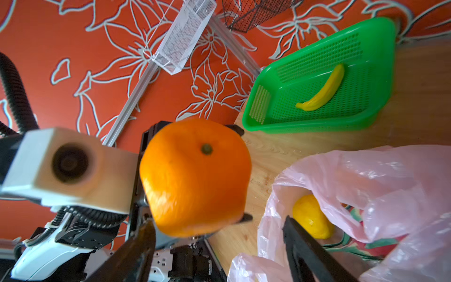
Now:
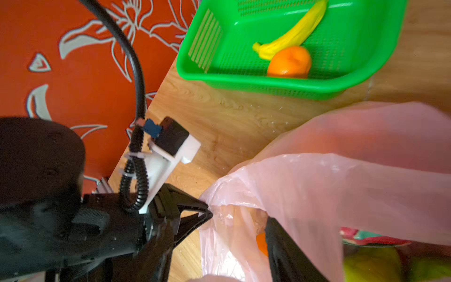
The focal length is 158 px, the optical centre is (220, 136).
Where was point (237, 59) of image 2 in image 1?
[283, 114]
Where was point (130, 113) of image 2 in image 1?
hidden
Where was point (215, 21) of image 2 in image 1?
[265, 90]
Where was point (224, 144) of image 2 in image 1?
[276, 177]
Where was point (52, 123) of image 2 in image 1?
moved
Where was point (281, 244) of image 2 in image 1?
on the gripper
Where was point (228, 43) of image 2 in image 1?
[275, 103]
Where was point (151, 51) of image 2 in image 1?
[221, 113]
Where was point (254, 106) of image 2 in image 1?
[298, 148]
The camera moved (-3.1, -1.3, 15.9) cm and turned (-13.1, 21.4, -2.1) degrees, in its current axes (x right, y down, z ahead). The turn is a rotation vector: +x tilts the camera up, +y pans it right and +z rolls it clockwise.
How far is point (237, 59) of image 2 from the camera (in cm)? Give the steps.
Match in image 1: (283, 114)
Lens distortion: small, but non-square pixels can throw off triangulation
Depth by eye ≈ 41.0 cm
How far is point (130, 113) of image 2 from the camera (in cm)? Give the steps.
Match in image 1: hidden, so can't triangulate
Depth by eye ≈ 56.1 cm
